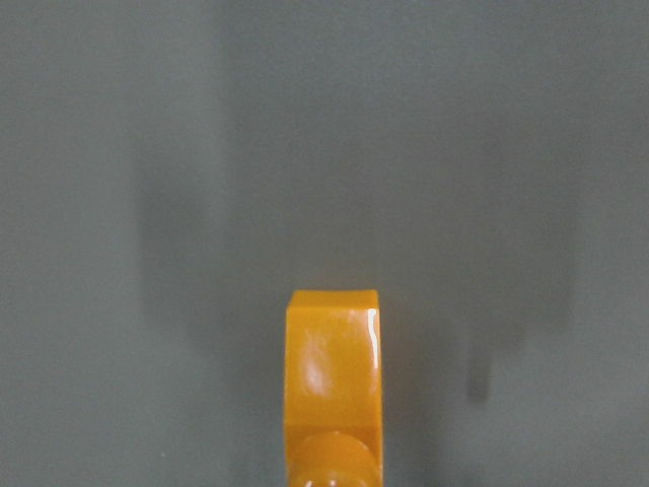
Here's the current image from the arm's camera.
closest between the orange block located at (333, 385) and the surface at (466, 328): The orange block located at (333, 385).
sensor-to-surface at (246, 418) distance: 18.7 cm.
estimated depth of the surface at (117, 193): 17.1 cm.
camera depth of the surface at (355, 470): 13.5 cm.
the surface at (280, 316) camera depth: 17.7 cm.
